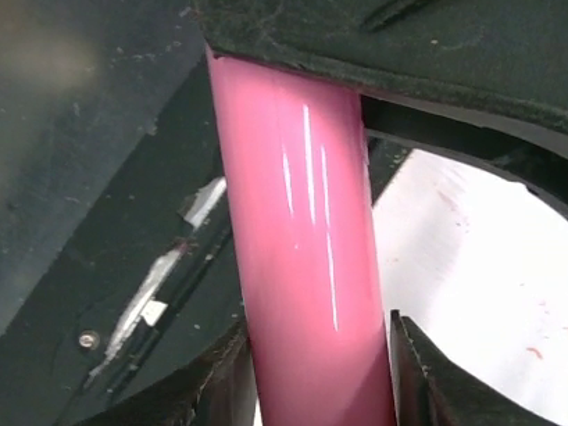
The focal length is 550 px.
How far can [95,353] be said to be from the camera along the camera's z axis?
1.144 feet

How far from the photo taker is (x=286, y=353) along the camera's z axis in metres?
0.116

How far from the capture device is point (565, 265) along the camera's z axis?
1.139ft

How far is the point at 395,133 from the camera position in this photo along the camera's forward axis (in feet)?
0.468

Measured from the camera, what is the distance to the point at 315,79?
117 mm

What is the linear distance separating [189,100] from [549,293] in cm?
27.1

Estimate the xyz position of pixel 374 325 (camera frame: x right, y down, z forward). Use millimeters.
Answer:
(20, 25, 121)

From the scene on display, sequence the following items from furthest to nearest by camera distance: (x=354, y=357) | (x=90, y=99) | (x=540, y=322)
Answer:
(x=90, y=99) → (x=540, y=322) → (x=354, y=357)

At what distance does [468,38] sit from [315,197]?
4.3 cm

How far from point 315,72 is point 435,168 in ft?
0.888

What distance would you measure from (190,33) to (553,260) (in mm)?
286

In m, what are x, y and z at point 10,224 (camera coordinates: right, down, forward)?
(-0.171, 0.008, 0.364)

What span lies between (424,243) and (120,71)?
22.9 cm

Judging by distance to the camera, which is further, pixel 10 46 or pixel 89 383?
pixel 10 46

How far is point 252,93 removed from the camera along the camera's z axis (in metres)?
0.118

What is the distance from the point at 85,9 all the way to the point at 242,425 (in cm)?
34.8

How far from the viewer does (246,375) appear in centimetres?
12.0

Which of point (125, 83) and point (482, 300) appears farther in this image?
point (125, 83)

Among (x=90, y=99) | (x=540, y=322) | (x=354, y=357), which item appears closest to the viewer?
(x=354, y=357)

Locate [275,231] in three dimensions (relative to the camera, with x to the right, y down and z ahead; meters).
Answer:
(-0.002, 0.004, 0.116)

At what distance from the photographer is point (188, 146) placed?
1.205 ft

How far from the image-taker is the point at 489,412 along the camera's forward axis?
0.249ft

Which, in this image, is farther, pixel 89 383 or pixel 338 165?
pixel 89 383
